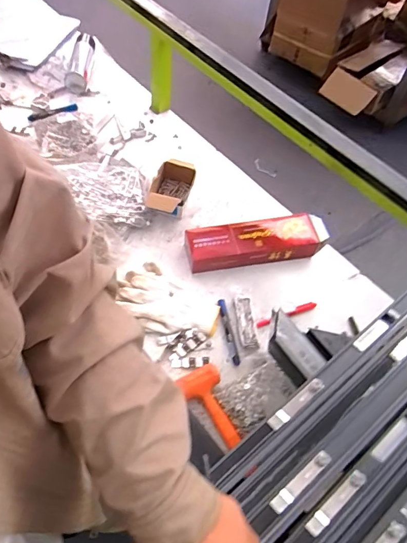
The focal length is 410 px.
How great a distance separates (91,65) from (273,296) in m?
0.94

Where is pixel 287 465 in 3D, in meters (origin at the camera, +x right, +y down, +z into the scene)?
(0.091, 0.218, 0.434)

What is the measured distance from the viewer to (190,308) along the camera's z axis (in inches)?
32.88

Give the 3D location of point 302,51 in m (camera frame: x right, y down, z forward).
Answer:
(0.471, -1.058, 2.262)

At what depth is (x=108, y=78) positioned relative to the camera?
1.31m

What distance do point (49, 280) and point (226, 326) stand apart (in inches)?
23.22

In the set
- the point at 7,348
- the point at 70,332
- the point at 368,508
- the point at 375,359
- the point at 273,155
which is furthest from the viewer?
the point at 273,155

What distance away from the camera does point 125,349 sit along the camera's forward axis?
326 millimetres

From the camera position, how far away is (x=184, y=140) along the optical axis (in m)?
1.17

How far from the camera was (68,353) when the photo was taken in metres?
0.30

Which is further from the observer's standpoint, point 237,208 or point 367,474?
point 237,208

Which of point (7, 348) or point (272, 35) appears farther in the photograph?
point (272, 35)

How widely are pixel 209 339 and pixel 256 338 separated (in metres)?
0.09

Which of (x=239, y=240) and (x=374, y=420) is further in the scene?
(x=239, y=240)

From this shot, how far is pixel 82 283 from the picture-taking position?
28.0cm

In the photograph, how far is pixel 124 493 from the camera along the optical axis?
29.6cm

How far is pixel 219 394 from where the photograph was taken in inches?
28.87

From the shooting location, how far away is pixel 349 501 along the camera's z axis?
0.42m

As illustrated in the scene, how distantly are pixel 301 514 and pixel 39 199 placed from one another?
0.40 metres

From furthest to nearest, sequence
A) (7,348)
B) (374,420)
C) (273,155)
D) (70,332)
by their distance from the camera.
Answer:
(273,155), (374,420), (70,332), (7,348)

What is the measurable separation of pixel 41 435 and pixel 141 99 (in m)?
1.12

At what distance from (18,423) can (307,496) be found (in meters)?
0.31

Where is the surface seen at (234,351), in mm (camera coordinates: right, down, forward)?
(58, 169, 807)
